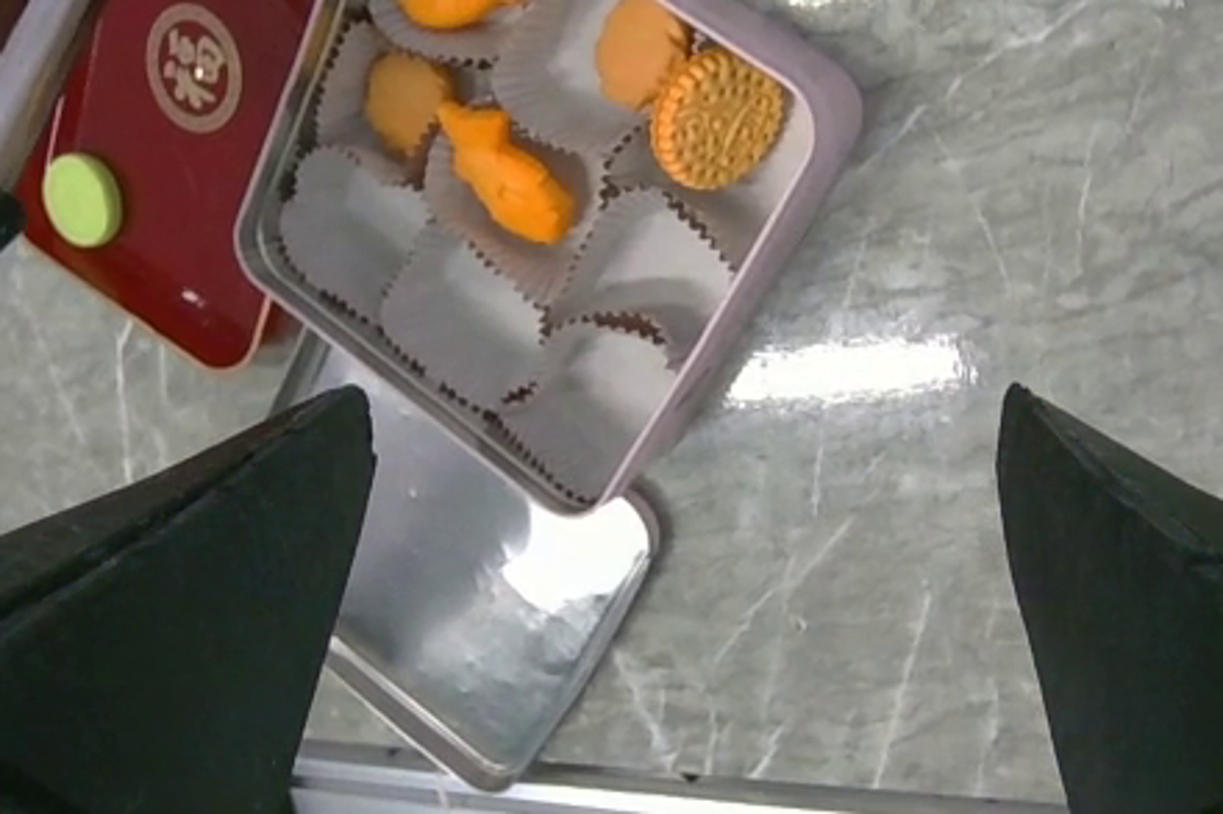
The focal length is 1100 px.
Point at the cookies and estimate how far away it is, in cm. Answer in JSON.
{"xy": [501, 179], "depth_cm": 39.6}
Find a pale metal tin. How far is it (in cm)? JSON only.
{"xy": [835, 137], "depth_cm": 34.8}
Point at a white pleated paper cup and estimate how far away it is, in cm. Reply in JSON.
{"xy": [554, 62], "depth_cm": 39.5}
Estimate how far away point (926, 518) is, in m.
0.401
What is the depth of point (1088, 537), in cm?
11.1
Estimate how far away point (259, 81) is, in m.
0.469
